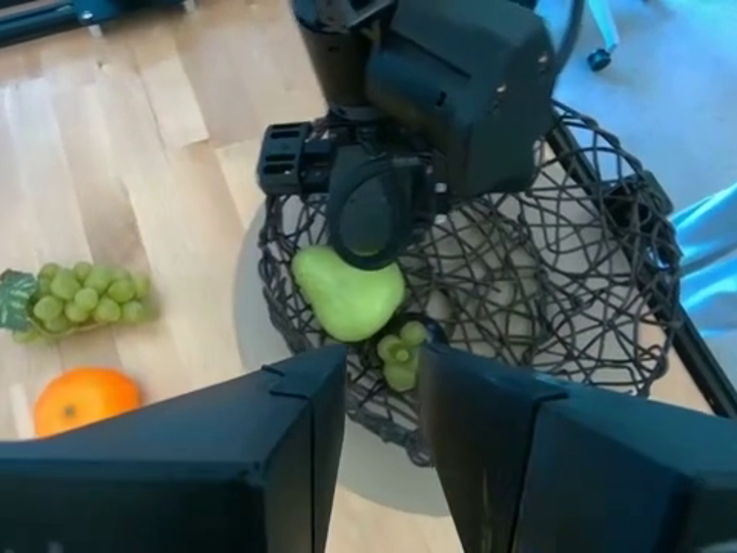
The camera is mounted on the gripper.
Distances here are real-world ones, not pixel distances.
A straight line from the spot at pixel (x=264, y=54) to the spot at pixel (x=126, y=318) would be 32.7 cm long.
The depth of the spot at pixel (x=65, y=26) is 52.1 cm.
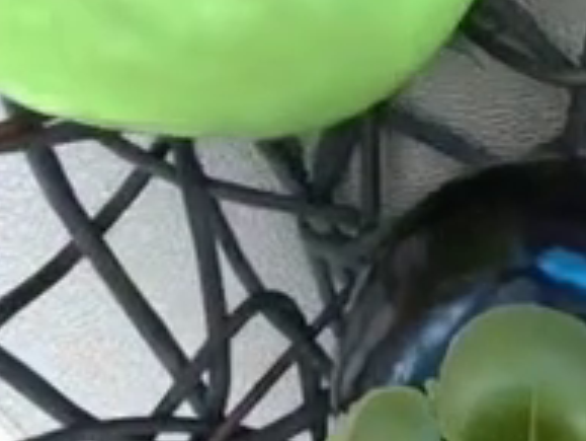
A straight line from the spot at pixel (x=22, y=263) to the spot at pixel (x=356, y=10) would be 11.7 cm long.
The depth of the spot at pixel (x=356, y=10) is 10.5 cm.
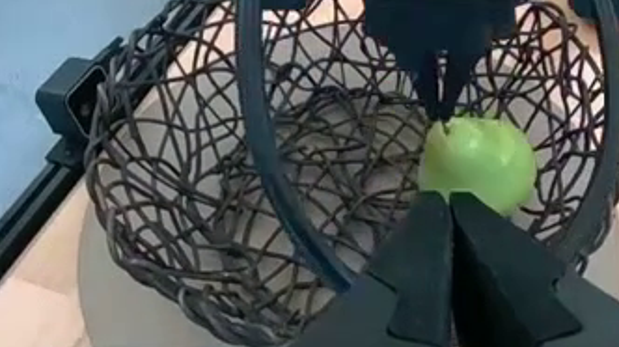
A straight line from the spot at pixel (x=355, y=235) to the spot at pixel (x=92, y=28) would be 170.3 cm long.
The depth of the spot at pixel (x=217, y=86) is 47.0 cm.
